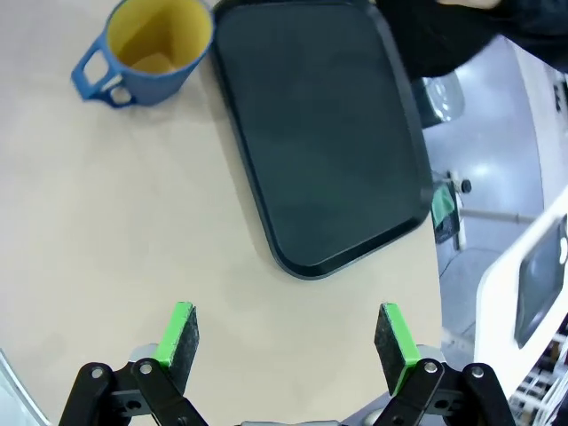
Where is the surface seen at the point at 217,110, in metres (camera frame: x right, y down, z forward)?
(-0.070, -0.113, 0.316)

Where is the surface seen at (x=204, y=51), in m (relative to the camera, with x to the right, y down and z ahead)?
(-0.055, -0.114, 0.193)

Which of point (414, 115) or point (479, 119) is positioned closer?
point (414, 115)

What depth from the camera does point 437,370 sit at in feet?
0.278

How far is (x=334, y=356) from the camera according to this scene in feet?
1.347

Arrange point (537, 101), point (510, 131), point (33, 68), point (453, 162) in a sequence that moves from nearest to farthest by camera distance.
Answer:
point (33, 68)
point (453, 162)
point (510, 131)
point (537, 101)

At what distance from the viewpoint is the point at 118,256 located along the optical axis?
0.944ft

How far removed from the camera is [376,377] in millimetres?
453

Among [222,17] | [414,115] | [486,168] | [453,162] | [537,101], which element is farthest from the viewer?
[537,101]

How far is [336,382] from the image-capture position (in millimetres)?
419

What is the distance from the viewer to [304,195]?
1.193 ft

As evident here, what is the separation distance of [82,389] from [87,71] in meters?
0.302

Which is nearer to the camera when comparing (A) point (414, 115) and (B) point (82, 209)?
(B) point (82, 209)

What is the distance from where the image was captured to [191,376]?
1.086 ft

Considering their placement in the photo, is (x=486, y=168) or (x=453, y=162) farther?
(x=486, y=168)

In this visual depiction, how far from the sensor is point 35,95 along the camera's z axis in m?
0.234

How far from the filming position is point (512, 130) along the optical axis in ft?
6.716

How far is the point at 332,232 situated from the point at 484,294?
43.1cm

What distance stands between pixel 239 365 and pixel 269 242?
15.5 centimetres

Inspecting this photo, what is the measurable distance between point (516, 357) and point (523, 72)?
8.930ft

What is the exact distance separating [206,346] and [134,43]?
1.049 feet

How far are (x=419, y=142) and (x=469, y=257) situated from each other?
71.68 inches

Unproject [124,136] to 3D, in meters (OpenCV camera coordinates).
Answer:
(-0.157, -0.081, 0.280)
